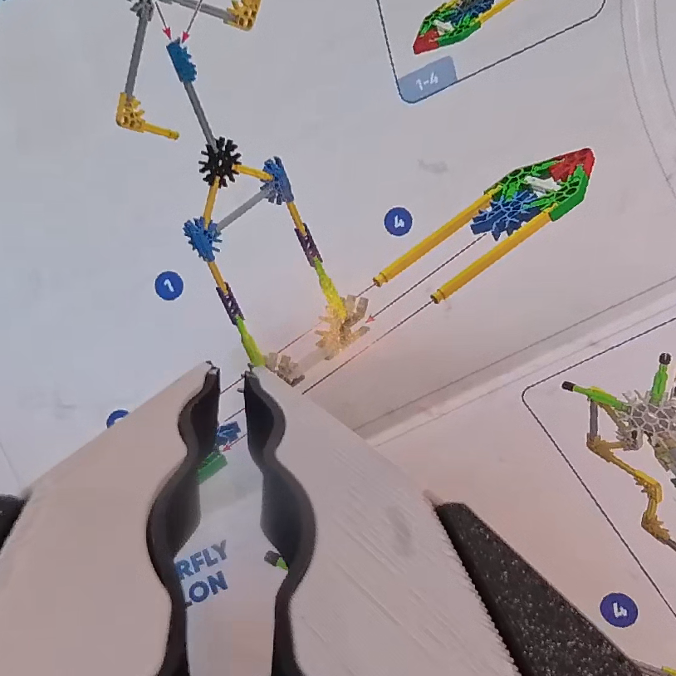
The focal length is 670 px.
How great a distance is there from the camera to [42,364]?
0.509 ft

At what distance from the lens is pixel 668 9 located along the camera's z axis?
0.602 feet

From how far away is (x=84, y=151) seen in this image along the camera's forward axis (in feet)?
0.499

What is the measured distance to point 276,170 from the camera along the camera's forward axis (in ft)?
0.543

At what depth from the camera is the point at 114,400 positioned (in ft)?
0.521

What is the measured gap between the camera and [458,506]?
9.7 cm

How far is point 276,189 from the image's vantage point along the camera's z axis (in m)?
0.166

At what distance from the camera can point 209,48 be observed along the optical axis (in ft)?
0.506

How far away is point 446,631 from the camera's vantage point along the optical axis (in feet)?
0.247
